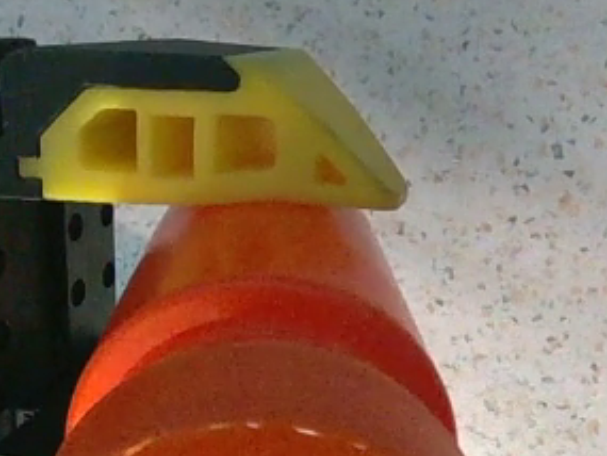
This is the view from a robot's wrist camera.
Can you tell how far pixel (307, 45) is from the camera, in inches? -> It's 12 in away.
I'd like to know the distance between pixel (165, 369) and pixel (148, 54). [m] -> ~0.07 m
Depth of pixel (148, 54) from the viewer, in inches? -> 5 in.
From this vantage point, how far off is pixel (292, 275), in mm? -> Depth: 108 mm.
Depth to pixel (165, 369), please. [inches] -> Around 3 in.
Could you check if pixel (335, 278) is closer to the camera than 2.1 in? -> No
